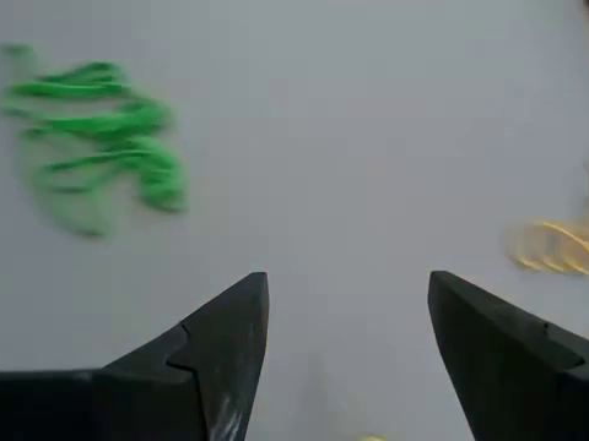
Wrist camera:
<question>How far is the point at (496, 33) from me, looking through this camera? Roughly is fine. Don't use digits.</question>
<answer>Two hundred eighty-nine millimetres.</answer>
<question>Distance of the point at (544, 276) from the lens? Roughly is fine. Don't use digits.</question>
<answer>Two hundred thirty-five millimetres.</answer>
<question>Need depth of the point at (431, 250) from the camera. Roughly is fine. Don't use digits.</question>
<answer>Two hundred thirty-six millimetres.</answer>
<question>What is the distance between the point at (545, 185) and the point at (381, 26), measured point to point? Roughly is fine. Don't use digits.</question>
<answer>One hundred fifty-eight millimetres.</answer>
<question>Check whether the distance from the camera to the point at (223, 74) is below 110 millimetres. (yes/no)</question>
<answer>No.</answer>
